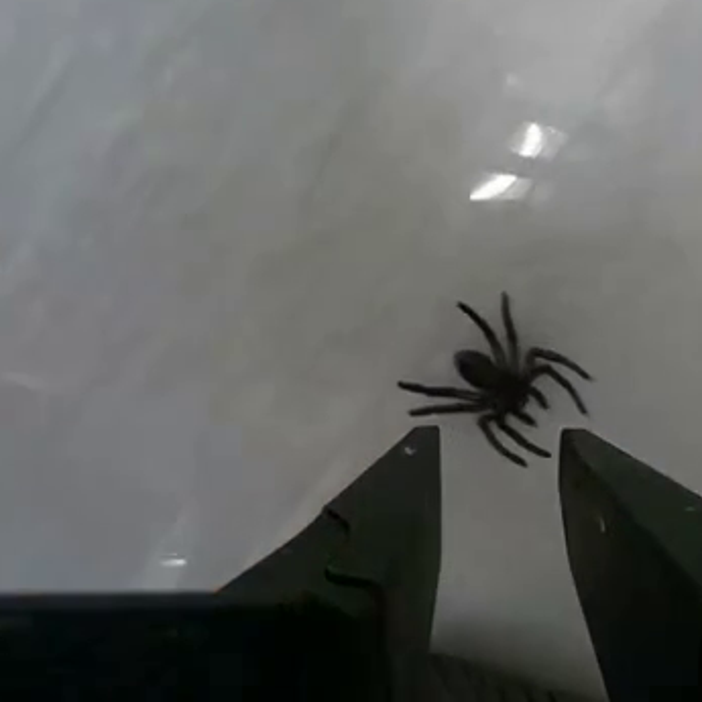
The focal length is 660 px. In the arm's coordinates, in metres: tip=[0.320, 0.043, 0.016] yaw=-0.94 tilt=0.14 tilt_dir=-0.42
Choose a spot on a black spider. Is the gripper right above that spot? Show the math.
Black spider: at (495, 383)
Going straight down, the gripper lands at: (480, 408)
Offset right in the picture: about 0.003 m
Offset up in the picture: about 0.005 m
Picture right, in the arm's axes = (cos(yaw), sin(yaw)) = (cos(-0.94), sin(-0.94)) = (0.590, -0.808)
Picture up, in the arm's axes = (-sin(yaw), cos(yaw)) = (0.808, 0.590)
Move = offset right * picture right + offset up * picture up = 0.003 * (0.590, -0.808) + 0.005 * (0.808, 0.590) = (0.006, 0.001) m
Target = tip + move = (0.320, 0.043) + (0.006, 0.001) = (0.326, 0.044) m
Distance to move = sqrt(0.006^2 + 0.001^2) = 0.006 m
Lined up (within 0.02 m)? 0.006 < 0.02, so yes
